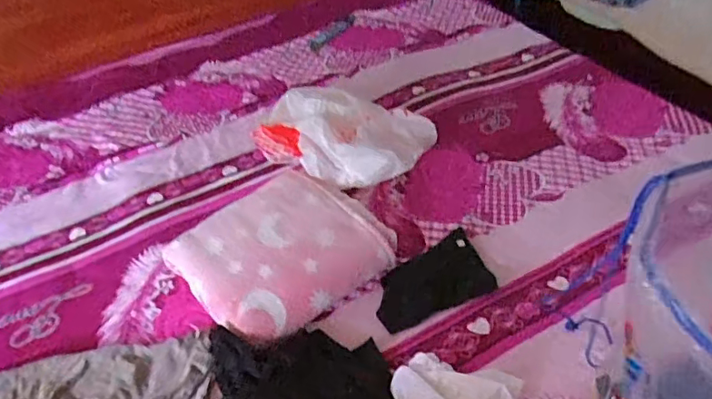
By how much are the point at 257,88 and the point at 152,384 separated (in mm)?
1023

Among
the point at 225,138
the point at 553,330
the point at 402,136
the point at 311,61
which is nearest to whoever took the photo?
the point at 553,330

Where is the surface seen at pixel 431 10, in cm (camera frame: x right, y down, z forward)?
(27.6, -68.9, 202.5)

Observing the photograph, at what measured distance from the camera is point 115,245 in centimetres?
129.9

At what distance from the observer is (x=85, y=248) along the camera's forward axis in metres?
1.306

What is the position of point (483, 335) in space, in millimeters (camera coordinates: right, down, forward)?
(231, 247, 1007)

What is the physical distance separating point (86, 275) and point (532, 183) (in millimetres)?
1031

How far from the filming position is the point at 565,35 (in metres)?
1.991

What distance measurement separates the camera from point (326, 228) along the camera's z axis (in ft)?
3.553

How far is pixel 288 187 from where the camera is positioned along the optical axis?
1214 mm

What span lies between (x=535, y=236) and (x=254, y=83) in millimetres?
1012

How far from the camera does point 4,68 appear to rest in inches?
73.77

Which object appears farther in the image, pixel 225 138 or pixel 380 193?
pixel 225 138

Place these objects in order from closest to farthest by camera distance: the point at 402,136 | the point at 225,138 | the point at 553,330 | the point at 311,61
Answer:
the point at 553,330 < the point at 402,136 < the point at 225,138 < the point at 311,61

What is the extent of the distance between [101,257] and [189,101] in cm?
61.3

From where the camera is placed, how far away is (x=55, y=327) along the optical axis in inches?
44.86

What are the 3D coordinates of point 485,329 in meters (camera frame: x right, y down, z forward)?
(0.237, 0.238, 1.017)

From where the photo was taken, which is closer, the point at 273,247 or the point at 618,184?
the point at 273,247

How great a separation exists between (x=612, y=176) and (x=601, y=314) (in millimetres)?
458

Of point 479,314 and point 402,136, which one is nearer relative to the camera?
point 479,314

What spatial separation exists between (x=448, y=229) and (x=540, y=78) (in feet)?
2.325

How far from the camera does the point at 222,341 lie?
0.980 m

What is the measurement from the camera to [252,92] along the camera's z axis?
1.733 metres
